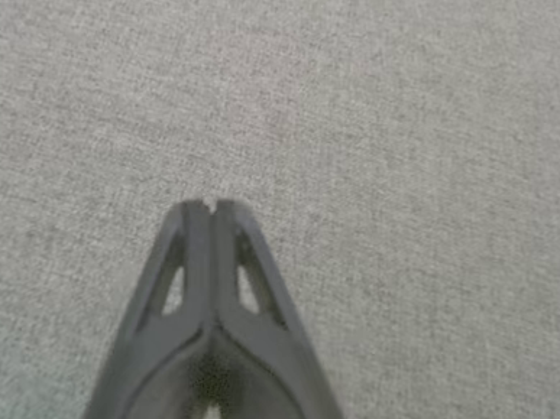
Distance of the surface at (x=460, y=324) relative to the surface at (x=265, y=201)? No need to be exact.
53 mm
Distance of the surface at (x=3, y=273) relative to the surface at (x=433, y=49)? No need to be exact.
154 mm
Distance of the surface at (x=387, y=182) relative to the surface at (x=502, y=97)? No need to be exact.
63 mm
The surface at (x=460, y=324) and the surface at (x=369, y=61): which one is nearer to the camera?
the surface at (x=460, y=324)
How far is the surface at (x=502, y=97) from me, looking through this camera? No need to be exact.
227 mm
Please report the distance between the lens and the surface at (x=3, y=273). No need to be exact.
141 mm
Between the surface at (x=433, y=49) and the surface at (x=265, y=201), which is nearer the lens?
the surface at (x=265, y=201)
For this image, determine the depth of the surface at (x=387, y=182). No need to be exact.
189 mm
